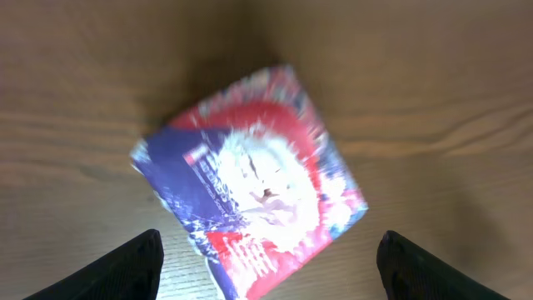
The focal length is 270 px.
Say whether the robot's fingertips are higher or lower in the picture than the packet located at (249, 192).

lower

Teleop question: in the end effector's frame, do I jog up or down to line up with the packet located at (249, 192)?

down

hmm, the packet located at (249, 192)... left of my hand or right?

left

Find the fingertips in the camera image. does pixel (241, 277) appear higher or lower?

lower

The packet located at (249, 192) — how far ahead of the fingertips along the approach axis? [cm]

6.6 cm

